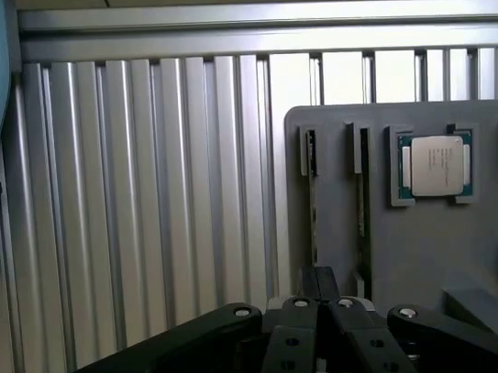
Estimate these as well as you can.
### What gripper opening do I need for the square silver processor chip?
~4 cm.

### The square silver processor chip is how far from the camera?
~26 cm.

